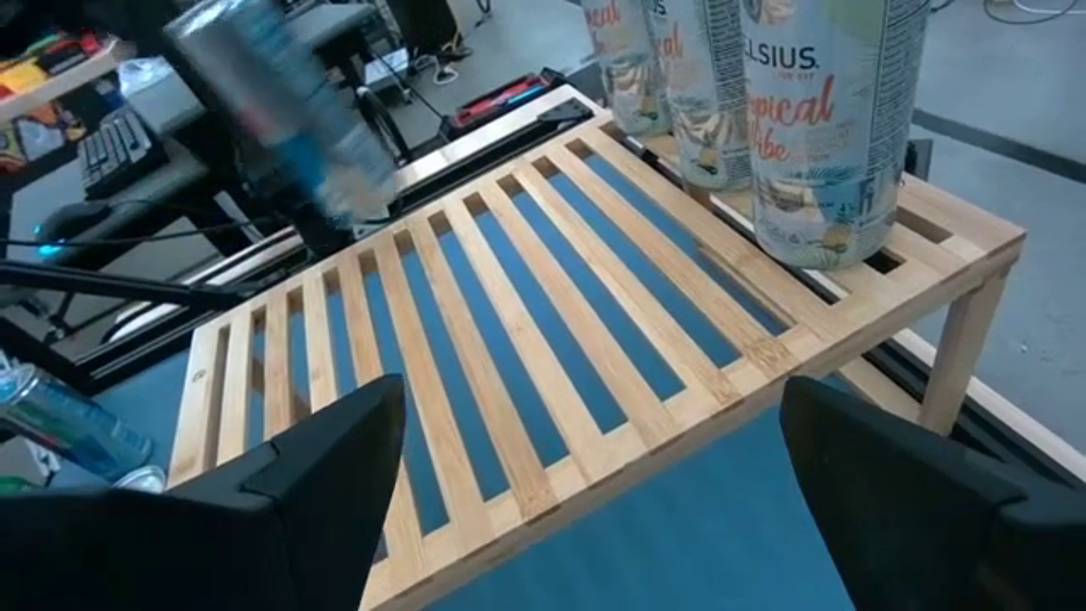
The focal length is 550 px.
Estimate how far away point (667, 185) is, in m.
0.313
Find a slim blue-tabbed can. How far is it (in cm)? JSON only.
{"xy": [46, 413], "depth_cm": 48.2}
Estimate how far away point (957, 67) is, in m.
1.943
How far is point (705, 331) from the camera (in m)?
0.250
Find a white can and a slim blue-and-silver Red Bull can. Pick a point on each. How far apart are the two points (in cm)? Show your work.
White can: at (835, 50), depth ≈ 16.6 cm
Slim blue-and-silver Red Bull can: at (262, 70), depth ≈ 28.4 cm
Offset across the image ≈ 24.3 cm
Depth offset = 28.4 − 16.6 = 11.8 cm
Total distance = √(offset across the image² + depth offset²) = √(24.3² + 11.8²) = 27.0 cm
